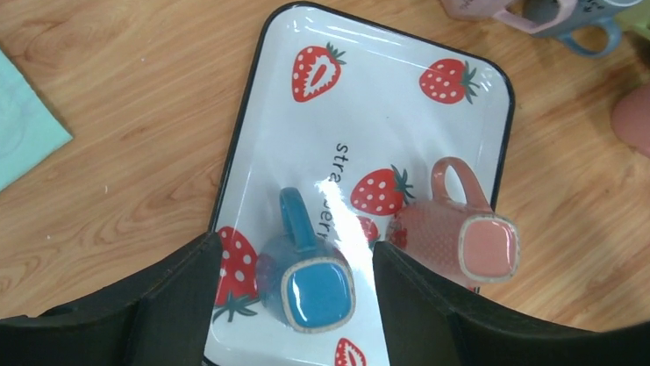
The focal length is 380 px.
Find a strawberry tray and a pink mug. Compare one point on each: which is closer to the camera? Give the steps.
Strawberry tray: pixel (369, 102), depth ≈ 37.8 cm
Pink mug: pixel (457, 238), depth ≈ 27.4 cm
Compare the depths: 27.4 < 37.8
Closer to the camera: pink mug
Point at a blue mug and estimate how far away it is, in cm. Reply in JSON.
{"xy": [303, 269], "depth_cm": 25.5}
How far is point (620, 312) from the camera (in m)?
0.407
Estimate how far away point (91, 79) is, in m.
0.347
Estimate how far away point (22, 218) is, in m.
0.332
